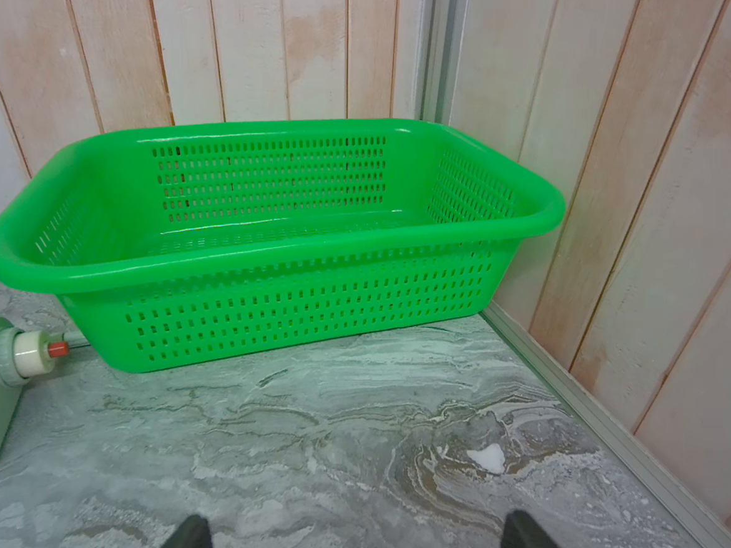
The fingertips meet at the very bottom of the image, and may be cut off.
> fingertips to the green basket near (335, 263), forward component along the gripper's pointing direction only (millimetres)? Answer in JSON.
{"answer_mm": 179}
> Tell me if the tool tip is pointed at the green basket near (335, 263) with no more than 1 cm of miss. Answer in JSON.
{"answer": false}
